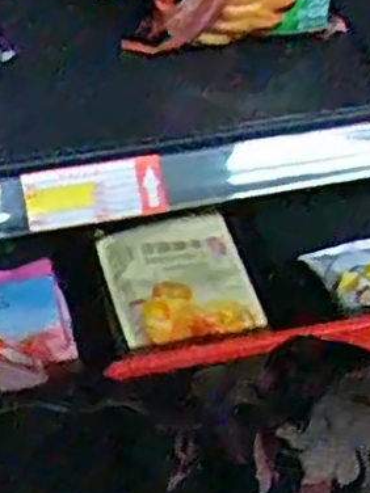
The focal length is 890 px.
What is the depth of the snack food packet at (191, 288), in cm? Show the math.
Edges: (108, 294), (245, 266)
Actual size ≈ 13.3 cm
Size in pixels = √((245 − 108)² + (294 − 266)²) = 140 px
Distance = focal length × actual size / size in pixels = 890 × 13.3 / 140 = 84.5 cm
